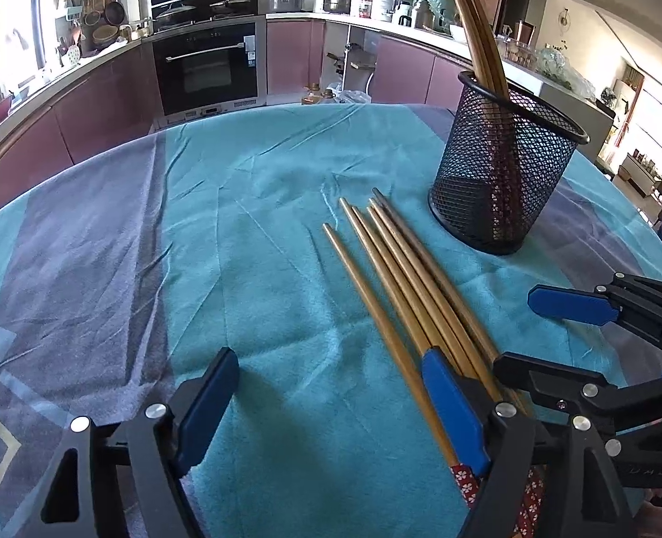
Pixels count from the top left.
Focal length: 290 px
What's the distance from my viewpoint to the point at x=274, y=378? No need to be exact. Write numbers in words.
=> Five inches.
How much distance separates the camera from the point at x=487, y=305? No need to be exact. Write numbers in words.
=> Six inches.
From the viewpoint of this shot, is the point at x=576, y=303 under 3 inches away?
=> No.
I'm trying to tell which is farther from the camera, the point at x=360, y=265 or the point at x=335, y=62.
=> The point at x=335, y=62.
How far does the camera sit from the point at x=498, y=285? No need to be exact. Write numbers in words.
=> Six inches.
